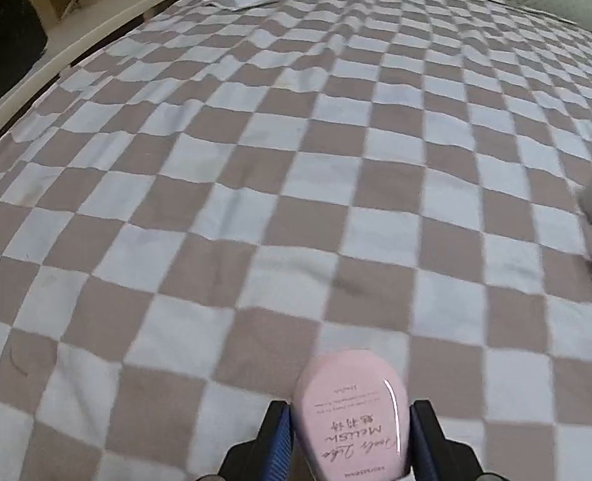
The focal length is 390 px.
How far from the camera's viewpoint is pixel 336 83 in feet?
0.967

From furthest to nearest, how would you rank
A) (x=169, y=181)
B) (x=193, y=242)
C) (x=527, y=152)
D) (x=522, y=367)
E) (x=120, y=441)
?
1. (x=527, y=152)
2. (x=169, y=181)
3. (x=193, y=242)
4. (x=522, y=367)
5. (x=120, y=441)

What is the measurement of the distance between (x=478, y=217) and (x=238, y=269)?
0.462ft

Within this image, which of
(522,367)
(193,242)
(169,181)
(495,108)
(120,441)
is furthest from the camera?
(495,108)

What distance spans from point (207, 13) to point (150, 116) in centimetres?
26.0

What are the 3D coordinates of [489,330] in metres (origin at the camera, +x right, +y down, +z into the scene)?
(0.093, 0.041, 0.164)

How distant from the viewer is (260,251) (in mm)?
189

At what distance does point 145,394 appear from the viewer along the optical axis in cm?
13.9

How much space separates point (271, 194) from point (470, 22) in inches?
19.04

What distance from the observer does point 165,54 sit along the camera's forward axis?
33.8 centimetres

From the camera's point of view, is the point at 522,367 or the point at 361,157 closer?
the point at 522,367

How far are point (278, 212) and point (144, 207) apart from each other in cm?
7.6

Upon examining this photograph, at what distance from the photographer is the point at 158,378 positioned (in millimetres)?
144

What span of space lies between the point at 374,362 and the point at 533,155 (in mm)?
240

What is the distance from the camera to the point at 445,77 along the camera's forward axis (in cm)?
32.2

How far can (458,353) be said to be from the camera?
0.156 meters

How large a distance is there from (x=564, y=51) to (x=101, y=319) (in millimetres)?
669

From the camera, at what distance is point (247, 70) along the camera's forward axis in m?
0.306

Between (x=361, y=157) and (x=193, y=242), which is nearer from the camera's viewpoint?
(x=193, y=242)

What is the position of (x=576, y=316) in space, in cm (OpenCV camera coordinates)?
(15.5, 3.6, 16.9)

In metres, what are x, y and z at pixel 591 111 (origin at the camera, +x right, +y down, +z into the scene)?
(0.312, -0.164, 0.316)

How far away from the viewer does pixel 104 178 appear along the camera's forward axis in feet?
0.728

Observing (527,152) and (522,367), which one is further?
(527,152)
